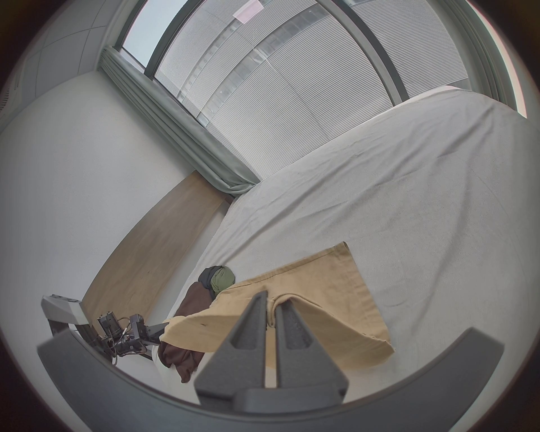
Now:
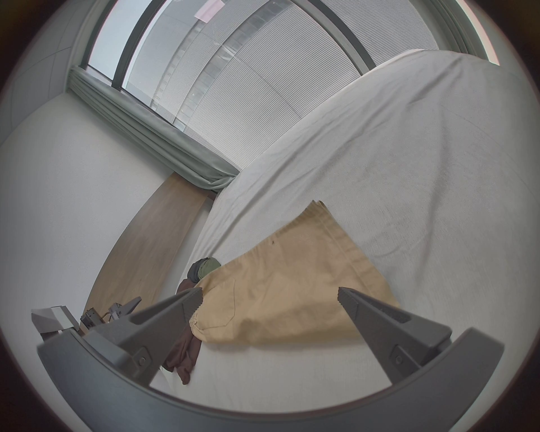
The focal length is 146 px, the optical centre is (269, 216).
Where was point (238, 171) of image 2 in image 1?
[258, 180]
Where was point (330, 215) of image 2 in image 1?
[351, 259]
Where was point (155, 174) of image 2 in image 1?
[177, 170]
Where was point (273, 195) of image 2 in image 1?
[296, 219]
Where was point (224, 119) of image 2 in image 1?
[253, 127]
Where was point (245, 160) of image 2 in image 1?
[267, 170]
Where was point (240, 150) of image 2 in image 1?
[264, 160]
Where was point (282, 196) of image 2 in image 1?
[306, 223]
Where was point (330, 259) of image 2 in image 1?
[346, 299]
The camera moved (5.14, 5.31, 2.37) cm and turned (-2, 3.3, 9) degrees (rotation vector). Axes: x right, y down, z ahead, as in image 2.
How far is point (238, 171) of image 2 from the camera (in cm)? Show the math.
Match in image 1: (258, 180)
Lens distortion: small
With the camera's turn undone = (258, 180) rotated by (2, -3.3, -9) degrees = (243, 177)
Shift in y = 177 − 171 = 6 px, too small to triangulate
Estimated depth ≈ 130.7 cm
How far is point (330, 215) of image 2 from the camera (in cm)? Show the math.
Match in image 1: (351, 259)
Lens distortion: too large to triangulate
Estimated depth ≈ 25.7 cm
